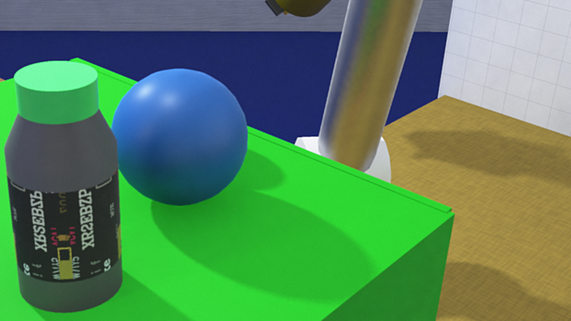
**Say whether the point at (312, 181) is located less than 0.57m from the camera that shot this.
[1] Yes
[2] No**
1

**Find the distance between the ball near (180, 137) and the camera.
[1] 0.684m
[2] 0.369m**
2

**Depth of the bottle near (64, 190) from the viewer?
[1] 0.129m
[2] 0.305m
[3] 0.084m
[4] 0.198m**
2

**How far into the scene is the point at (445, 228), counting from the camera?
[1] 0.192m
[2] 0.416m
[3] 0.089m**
2

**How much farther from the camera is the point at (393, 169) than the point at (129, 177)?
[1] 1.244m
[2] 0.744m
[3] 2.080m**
2

